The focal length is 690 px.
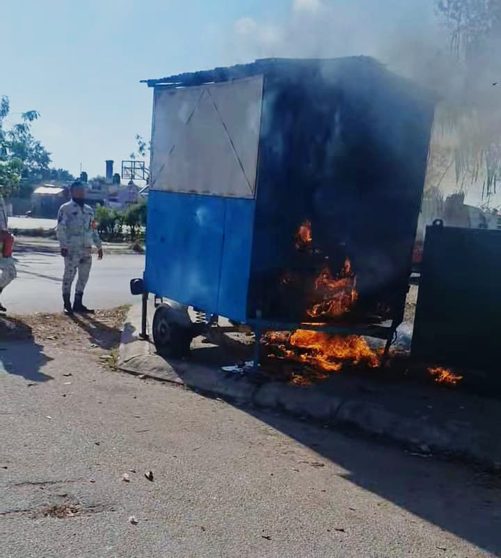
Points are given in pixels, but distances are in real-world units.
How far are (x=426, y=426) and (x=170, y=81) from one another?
4.40 meters

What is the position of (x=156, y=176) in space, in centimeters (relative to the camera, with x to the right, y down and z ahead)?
(-106, -116, 779)

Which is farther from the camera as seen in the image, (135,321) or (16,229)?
(16,229)

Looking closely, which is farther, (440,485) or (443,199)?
(443,199)

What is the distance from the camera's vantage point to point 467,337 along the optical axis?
20.5ft

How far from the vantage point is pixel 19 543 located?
3314 millimetres

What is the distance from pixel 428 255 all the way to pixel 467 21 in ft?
8.56

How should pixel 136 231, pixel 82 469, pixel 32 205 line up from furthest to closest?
pixel 32 205, pixel 136 231, pixel 82 469

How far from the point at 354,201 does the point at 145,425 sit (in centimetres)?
314

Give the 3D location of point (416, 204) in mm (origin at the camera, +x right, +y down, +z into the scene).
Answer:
(1746, -787, 7227)

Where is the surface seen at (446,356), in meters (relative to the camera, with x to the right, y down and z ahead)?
(1.83, 0.72, 6.41)

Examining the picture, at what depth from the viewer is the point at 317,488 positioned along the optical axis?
4289mm

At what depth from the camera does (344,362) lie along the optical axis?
7426mm

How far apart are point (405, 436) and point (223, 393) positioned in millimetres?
1835

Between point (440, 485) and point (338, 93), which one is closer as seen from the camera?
point (440, 485)

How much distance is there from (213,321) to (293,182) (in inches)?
79.1

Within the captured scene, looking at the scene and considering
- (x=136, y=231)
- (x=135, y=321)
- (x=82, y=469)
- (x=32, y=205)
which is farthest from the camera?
(x=32, y=205)

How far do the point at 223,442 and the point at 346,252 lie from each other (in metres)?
2.68

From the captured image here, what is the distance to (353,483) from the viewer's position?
443 cm

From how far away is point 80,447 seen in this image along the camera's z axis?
4.71 m

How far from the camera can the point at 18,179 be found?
939 inches

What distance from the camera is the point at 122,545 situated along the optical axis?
3.37 m

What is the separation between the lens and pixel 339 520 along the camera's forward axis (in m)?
3.84
